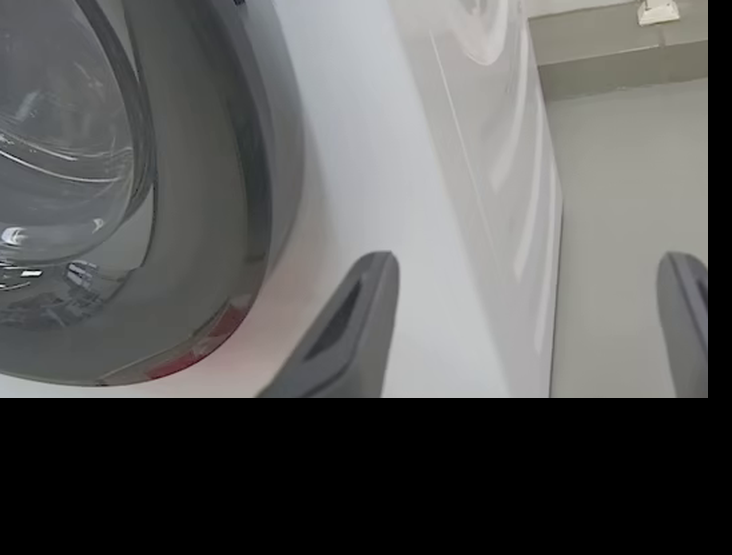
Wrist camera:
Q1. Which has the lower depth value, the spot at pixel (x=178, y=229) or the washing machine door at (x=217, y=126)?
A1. washing machine door at (x=217, y=126)

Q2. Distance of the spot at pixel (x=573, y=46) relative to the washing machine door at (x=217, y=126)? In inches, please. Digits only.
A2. 34.7

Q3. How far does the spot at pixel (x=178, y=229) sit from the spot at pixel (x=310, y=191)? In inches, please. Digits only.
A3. 3.1

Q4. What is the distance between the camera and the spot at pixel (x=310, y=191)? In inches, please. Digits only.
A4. 16.6

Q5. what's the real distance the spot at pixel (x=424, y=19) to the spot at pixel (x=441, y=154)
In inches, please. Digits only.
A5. 3.2

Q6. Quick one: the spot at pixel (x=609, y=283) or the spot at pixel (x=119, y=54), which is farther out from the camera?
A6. spot at pixel (x=609, y=283)

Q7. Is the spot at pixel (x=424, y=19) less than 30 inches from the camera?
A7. Yes

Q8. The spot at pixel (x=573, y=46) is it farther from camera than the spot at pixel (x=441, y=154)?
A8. Yes

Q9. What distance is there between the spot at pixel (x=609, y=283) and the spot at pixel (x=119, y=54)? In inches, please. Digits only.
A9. 22.5

